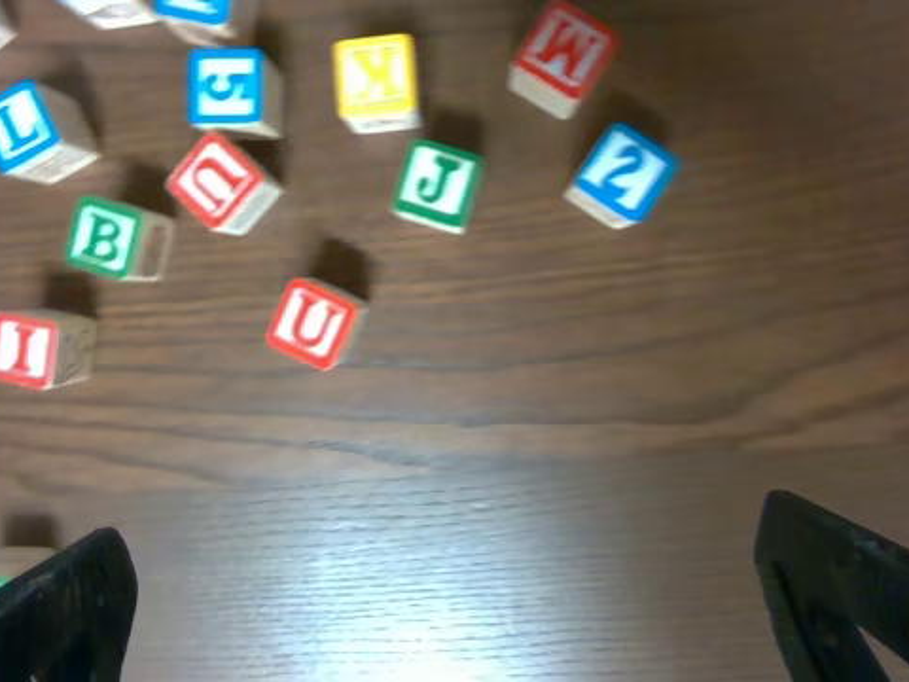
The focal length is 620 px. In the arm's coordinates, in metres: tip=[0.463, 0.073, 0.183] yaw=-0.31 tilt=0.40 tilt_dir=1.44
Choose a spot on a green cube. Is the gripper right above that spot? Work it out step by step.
Green cube: pixel (440, 177)
Going straight down, the gripper lands at: (458, 400)
Offset right in the picture ≈ -0.006 m
Offset up in the picture ≈ 0.095 m
Picture right, in the arm's axes = (cos(yaw), sin(yaw)) = (cos(-0.31), sin(-0.31)) = (0.952, -0.305)
Picture up, in the arm's axes = (-sin(yaw), cos(yaw)) = (0.305, 0.952)
Move = offset right · picture right + offset up · picture up = -0.006 · (0.952, -0.305) + 0.095 · (0.305, 0.952) = (0.023, 0.092) m
Target = tip + move = (0.463, 0.073) + (0.023, 0.092) = (0.486, 0.165) m
Distance to move = √(0.023² + 0.092²) = 0.095 m
Lined up (within 0.02 m)? 0.095 ≥ 0.02, so no
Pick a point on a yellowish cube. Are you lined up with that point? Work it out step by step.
Yellowish cube: pixel (374, 59)
Going straight down, the gripper lands at: (458, 400)
Offset right in the picture ≈ -0.033 m
Offset up in the picture ≈ 0.140 m
Picture right, in the arm's axes = (cos(yaw), sin(yaw)) = (cos(-0.31), sin(-0.31)) = (0.952, -0.305)
Picture up, in the arm's axes = (-sin(yaw), cos(yaw)) = (0.305, 0.952)
Move = offset right · picture right + offset up · picture up = -0.033 · (0.952, -0.305) + 0.140 · (0.305, 0.952) = (0.011, 0.143) m
Target = tip + move = (0.463, 0.073) + (0.011, 0.143) = (0.474, 0.216) m
Distance to move = √(0.011² + 0.143²) = 0.143 m
Lined up (within 0.02 m)? 0.143 ≥ 0.02, so no
